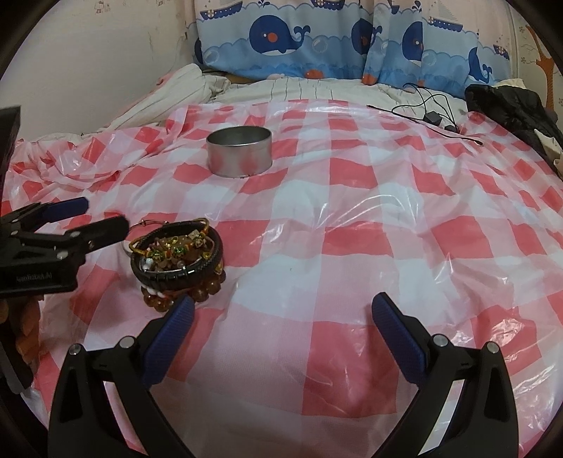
which of point (135, 301) and point (190, 92) does the camera see from farther away
Answer:
point (190, 92)
Is point (385, 214) or point (365, 180) the nearer one?
Answer:
point (385, 214)
Which is farther out, point (226, 172) or point (171, 72)?
Answer:
point (171, 72)
How far back from the lens is point (442, 172)? Roughly is fine.
Answer:
9in
Kindly provide the distance between point (365, 180) and point (385, 214). Roughly is fine.
Answer:
2in
